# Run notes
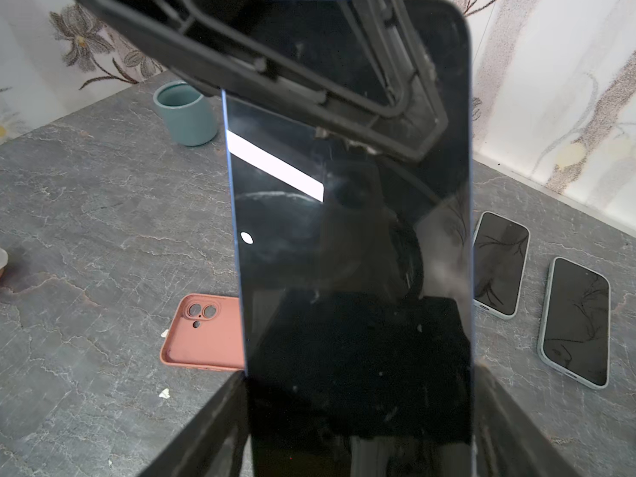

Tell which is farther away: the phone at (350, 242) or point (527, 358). It would be point (527, 358).
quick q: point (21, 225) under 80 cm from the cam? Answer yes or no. yes
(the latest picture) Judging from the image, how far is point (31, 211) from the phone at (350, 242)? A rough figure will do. It comes to 56 cm.
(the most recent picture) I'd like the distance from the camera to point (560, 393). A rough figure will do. Depth: 30 cm.
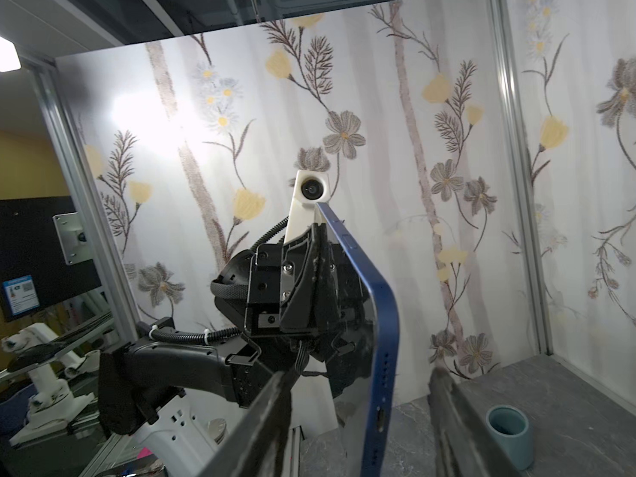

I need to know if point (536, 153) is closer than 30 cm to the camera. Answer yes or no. no
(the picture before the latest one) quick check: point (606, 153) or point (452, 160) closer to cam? Point (452, 160) is closer to the camera.
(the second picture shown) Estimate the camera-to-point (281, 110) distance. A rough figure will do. Maybe 69 cm.
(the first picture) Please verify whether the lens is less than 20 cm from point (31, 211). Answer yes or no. no
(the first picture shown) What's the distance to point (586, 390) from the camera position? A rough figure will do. The camera is 30 cm from point (586, 390).
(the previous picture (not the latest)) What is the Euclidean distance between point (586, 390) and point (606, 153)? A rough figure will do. Just about 34 cm.
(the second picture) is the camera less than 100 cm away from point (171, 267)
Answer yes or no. yes
